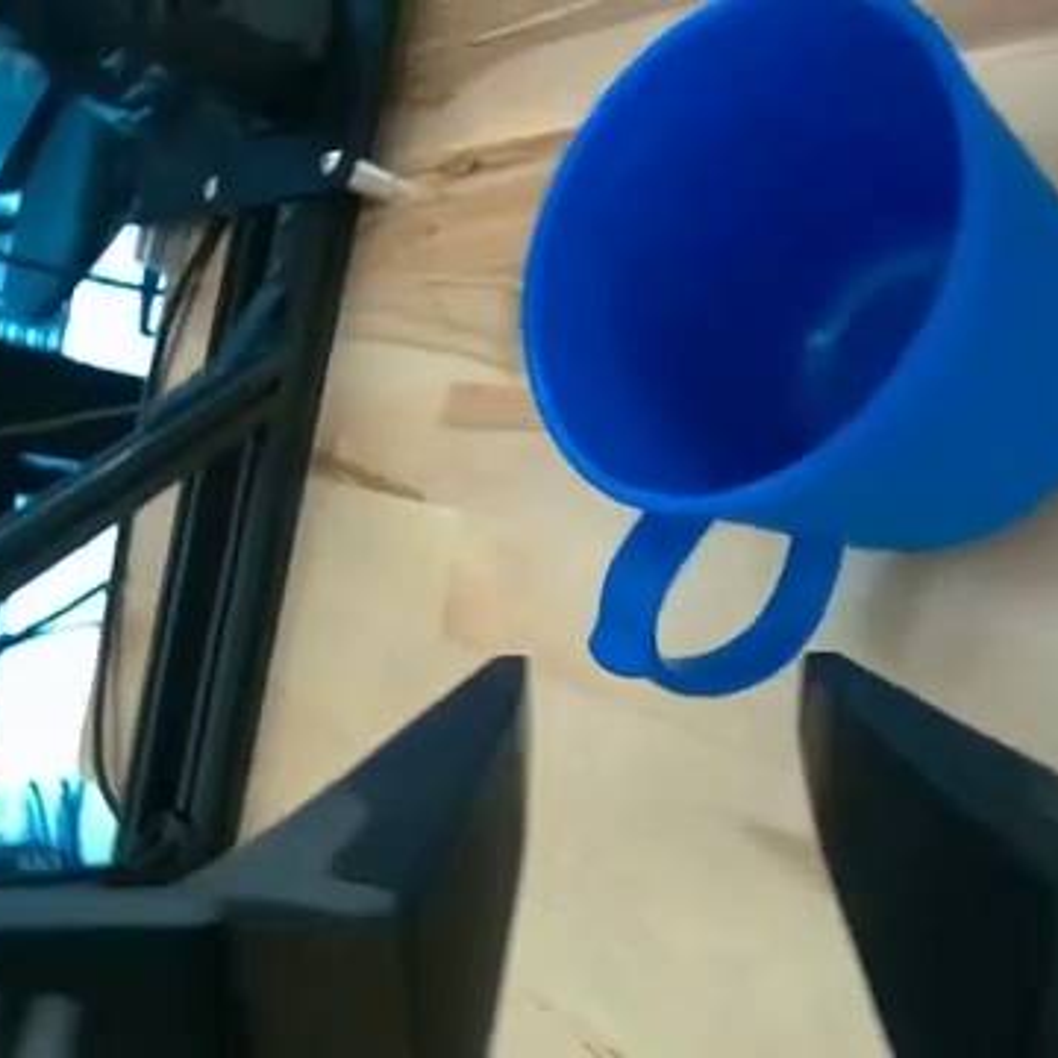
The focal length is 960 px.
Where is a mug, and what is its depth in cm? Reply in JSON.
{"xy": [818, 295], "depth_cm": 21.9}
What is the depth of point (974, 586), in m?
0.212
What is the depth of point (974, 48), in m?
0.227
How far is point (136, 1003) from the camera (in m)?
0.035
